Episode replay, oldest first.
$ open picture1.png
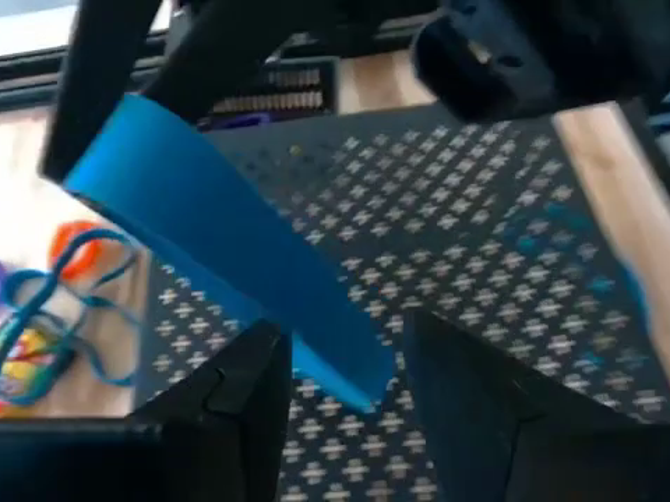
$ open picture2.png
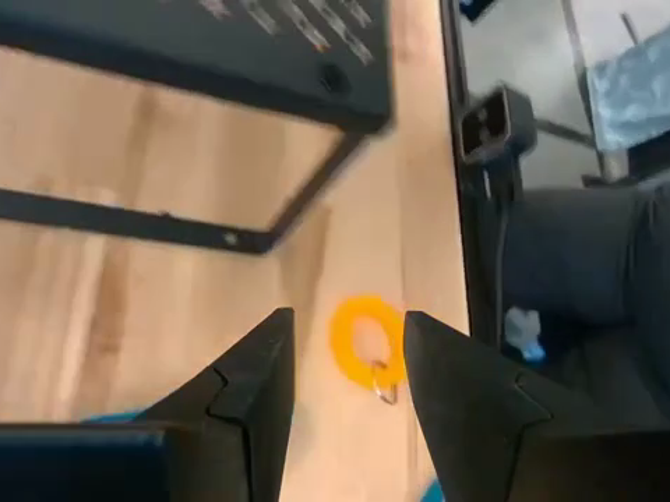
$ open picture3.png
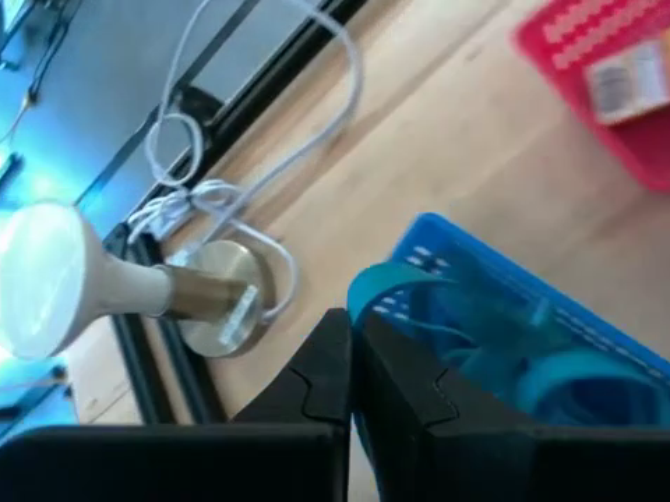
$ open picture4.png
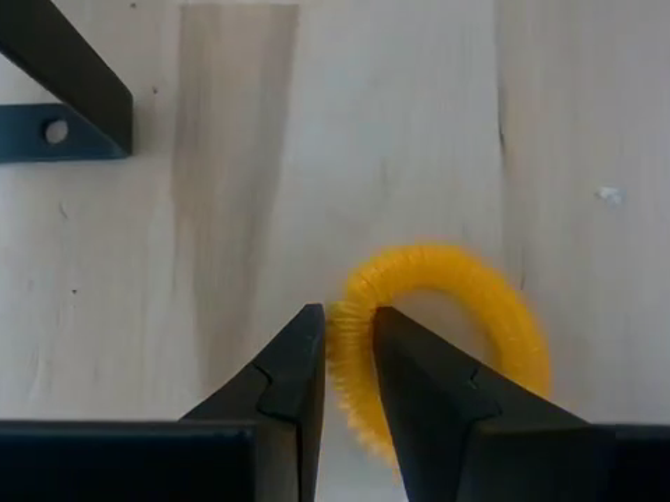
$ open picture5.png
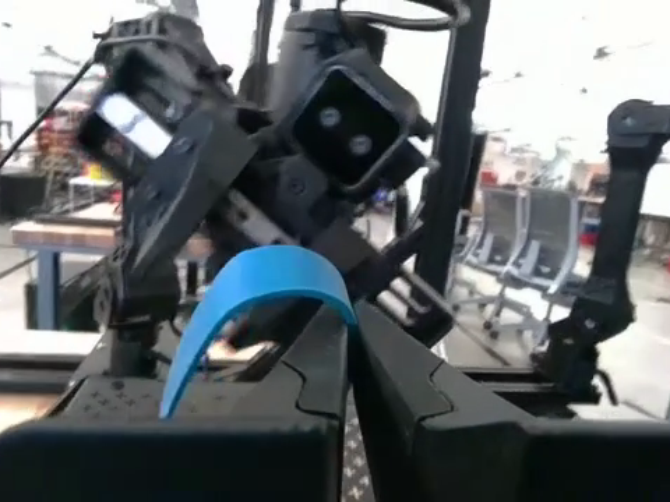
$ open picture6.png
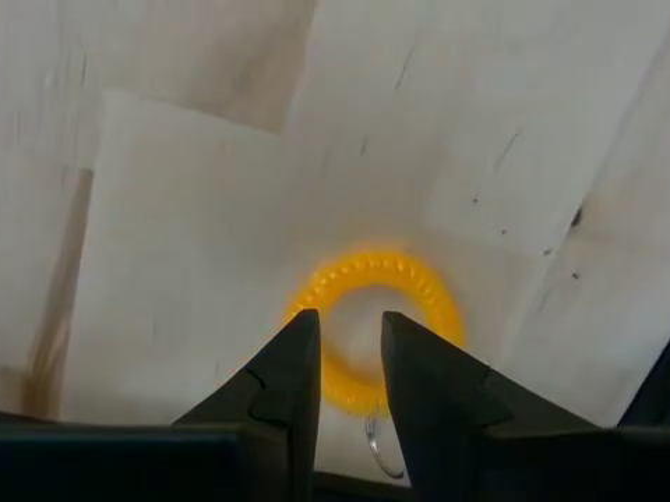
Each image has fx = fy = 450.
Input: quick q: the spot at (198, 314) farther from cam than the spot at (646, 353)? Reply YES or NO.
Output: NO
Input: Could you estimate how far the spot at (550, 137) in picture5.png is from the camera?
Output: 3857 mm
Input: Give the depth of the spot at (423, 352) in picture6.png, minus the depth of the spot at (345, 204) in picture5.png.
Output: -142 mm
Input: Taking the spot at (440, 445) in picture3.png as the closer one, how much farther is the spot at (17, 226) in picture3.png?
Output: 192 mm
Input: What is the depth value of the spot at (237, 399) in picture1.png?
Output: 63 mm
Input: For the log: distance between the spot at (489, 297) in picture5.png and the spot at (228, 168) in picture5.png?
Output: 3979 mm
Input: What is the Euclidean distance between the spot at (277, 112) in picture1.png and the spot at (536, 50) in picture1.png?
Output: 354 mm
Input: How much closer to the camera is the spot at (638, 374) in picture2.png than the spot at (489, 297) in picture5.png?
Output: 3227 mm
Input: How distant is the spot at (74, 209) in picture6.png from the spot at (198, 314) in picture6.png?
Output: 43 mm
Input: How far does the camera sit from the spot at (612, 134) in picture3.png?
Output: 255 mm
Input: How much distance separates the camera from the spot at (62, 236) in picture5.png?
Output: 1417 mm
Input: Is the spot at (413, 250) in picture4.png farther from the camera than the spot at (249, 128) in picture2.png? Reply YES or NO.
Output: NO
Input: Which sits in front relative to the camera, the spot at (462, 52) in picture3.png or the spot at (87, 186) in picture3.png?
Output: the spot at (462, 52) in picture3.png
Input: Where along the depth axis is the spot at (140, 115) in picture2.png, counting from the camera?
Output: 249 mm
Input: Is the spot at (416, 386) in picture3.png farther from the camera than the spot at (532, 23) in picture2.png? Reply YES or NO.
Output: NO
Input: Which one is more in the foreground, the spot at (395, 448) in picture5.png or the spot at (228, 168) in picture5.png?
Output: the spot at (395, 448) in picture5.png
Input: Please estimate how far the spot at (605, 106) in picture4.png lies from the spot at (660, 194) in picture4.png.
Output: 24 mm
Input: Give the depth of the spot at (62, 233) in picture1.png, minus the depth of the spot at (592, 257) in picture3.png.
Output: 147 mm
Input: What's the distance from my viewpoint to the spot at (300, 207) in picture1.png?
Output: 230 mm
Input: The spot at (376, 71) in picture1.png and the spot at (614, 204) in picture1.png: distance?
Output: 253 mm
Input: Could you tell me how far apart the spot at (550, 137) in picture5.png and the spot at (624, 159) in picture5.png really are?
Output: 3597 mm
